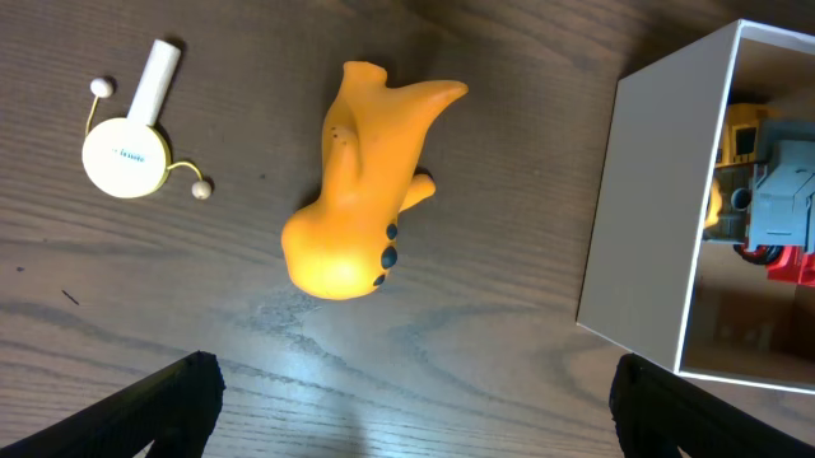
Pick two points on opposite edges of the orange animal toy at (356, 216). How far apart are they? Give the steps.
Physical size ~ 12.9 cm
Edges: (326, 298), (404, 87)
Apparent size = sqrt((404 - 326)**2 + (298 - 87)**2) = 225 px
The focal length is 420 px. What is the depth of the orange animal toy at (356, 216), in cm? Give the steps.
Distance = focal length * physical size / apparent size = 420 * 12.9 / 225 = 24.1 cm
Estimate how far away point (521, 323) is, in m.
0.309
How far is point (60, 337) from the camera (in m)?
0.269
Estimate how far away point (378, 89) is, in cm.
23.3
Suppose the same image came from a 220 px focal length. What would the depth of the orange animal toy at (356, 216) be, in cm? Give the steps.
Distance = focal length * physical size / apparent size = 220 * 12.9 / 225 = 12.6 cm
